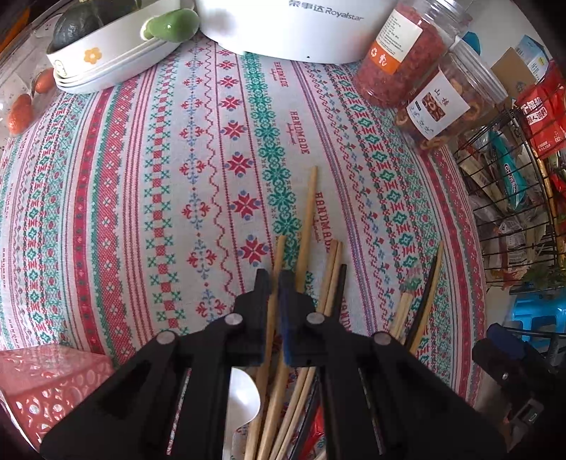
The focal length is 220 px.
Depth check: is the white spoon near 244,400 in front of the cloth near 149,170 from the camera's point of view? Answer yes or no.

yes

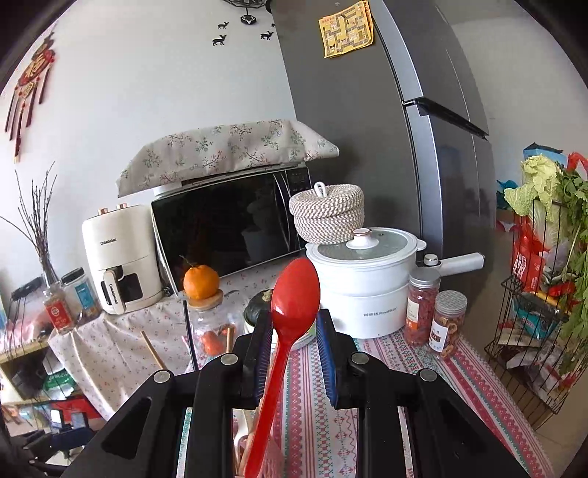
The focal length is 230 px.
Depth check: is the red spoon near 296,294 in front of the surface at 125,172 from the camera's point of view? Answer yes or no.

yes

